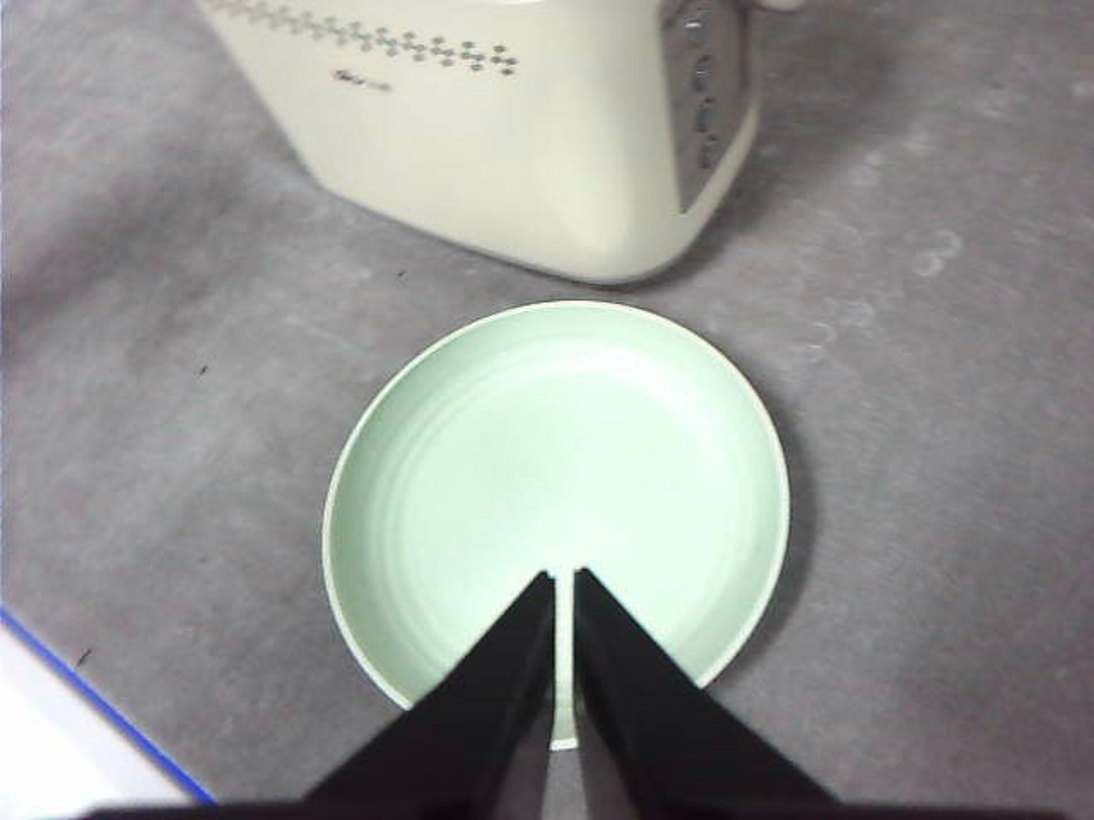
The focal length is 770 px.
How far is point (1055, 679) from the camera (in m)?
0.280
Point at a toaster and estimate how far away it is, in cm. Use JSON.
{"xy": [568, 137], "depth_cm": 30.6}
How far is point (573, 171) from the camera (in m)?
0.322
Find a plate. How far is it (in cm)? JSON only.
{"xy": [564, 436], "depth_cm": 36.9}
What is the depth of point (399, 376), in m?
0.368
